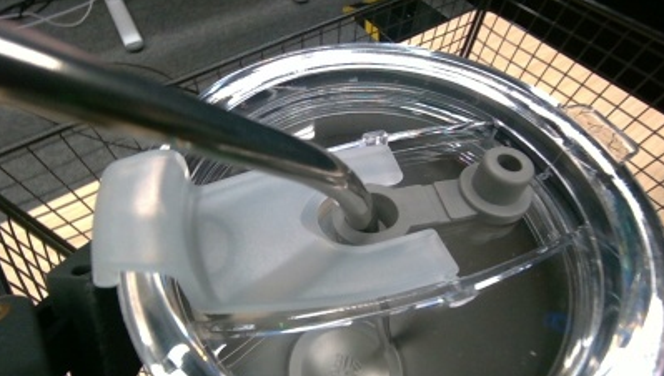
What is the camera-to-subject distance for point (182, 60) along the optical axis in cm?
145.9

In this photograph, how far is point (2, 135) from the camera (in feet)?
3.909

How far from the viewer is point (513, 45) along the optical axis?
0.460m

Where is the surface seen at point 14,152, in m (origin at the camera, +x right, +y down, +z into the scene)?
(-0.132, -0.015, 0.150)

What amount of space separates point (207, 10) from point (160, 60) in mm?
376

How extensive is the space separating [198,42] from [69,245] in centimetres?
153.7

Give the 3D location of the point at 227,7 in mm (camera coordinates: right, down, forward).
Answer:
(-485, -834, 1662)

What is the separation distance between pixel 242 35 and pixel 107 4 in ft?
2.078

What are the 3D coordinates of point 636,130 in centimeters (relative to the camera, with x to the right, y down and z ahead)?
(34.0, -6.4, 39.9)

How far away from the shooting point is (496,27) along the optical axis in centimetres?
49.8

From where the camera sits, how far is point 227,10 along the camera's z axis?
5.419ft

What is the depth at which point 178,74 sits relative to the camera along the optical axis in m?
1.413

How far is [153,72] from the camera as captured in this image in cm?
141.4

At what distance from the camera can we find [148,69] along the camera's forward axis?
1.421m

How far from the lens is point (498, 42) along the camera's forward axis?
1.562 ft
